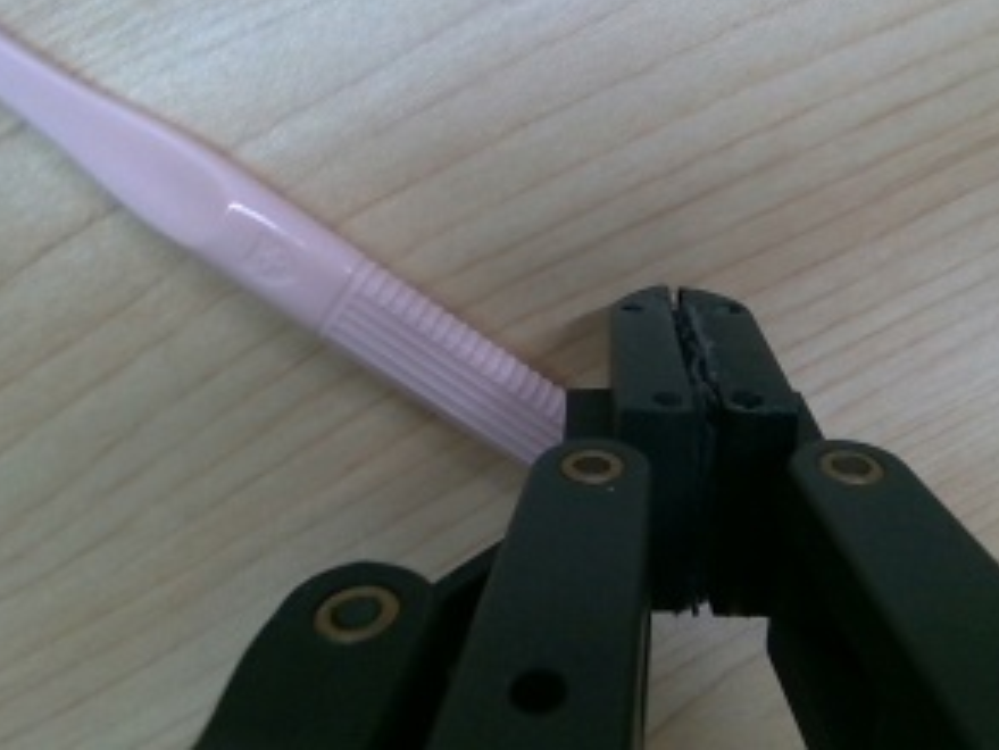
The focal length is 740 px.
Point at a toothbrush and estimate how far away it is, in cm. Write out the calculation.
Pixel: (182, 185)
Opposite edges: (187, 246), (237, 168)
Apparent span = √((237 − 187)² + (246 − 168)²) = 93 px
Real span ≈ 1.2 cm
Distance = focal length × real span ÷ apparent span = 740 × 1.2 ÷ 93 = 9.5 cm
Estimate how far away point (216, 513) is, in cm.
10.4
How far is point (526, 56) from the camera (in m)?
0.099
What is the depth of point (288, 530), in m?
0.106
